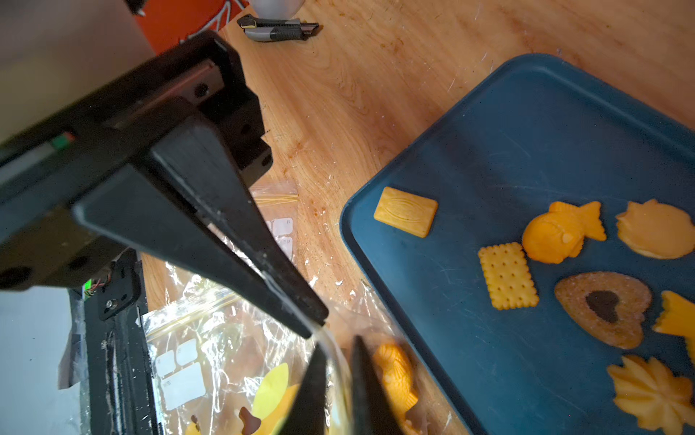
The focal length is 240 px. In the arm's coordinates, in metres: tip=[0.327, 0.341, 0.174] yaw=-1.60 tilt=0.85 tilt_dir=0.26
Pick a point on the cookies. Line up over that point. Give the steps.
Cookies: at (395, 373)
Spot straight below the gripper: (390, 323)
Gap right in the image ≈ 0.004 m
Gap up in the image ≈ -0.037 m
Image right, in the arm's axes = (cos(yaw), sin(yaw)) = (cos(-1.60), sin(-1.60)) = (-0.029, -1.000)
Image up, in the arm's axes = (-sin(yaw), cos(yaw)) = (1.000, -0.029)
Move = gap right · image right + gap up · image up = 0.004 · (-0.029, -1.000) + (-0.037) · (1.000, -0.029) = (-0.037, -0.003) m
Goal = tip + move = (0.327, 0.341) + (-0.037, -0.003) = (0.290, 0.338) m
Length of the move = √((-0.037)² + (-0.003)²) = 0.037 m
Lined up before moving (within 0.02 m)? 0.037 ≥ 0.02, so no
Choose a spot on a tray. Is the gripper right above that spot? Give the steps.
Tray: at (489, 150)
Spot straight below the gripper: (390, 323)
Gap right in the image ≈ 0.108 m
Gap up in the image ≈ 0.152 m
Image right, in the arm's axes = (cos(yaw), sin(yaw)) = (cos(-1.60), sin(-1.60)) = (-0.029, -1.000)
Image up, in the arm's axes = (-sin(yaw), cos(yaw)) = (1.000, -0.029)
Move = gap right · image right + gap up · image up = 0.108 · (-0.029, -1.000) + 0.152 · (1.000, -0.029) = (0.149, -0.112) m
Goal = tip + move = (0.327, 0.341) + (0.149, -0.112) = (0.476, 0.229) m
Length of the move = √(0.149² + (-0.112)²) = 0.186 m
Lined up (within 0.02 m)? 0.186 ≥ 0.02, so no
